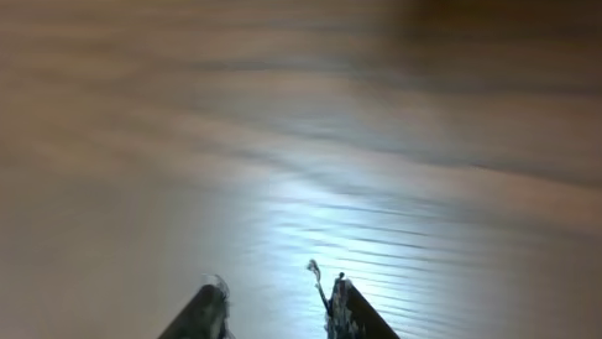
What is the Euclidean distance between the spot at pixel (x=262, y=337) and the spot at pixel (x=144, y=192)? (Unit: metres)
0.093m
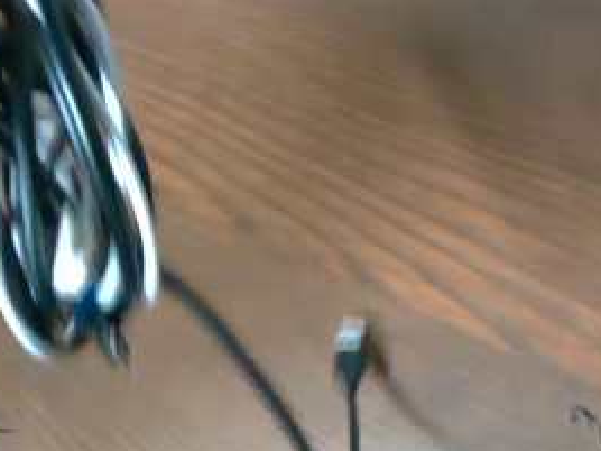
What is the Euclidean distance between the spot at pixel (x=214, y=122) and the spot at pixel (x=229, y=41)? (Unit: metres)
0.059m
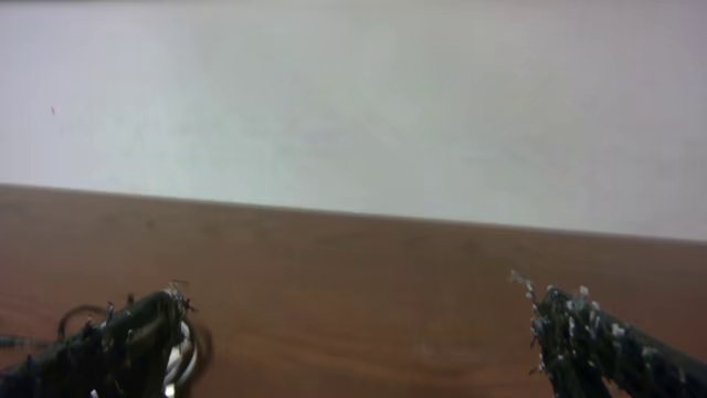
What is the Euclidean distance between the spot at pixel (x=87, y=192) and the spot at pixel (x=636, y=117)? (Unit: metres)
1.013m
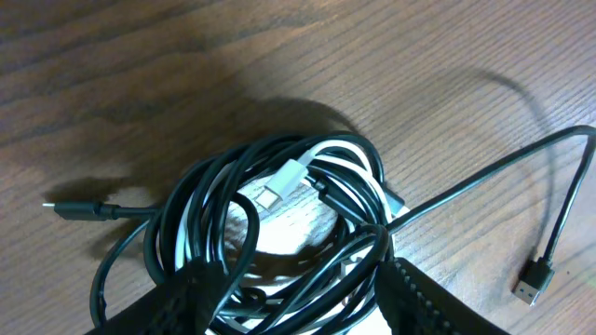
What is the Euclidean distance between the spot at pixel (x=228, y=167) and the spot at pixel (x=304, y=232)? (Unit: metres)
0.063m
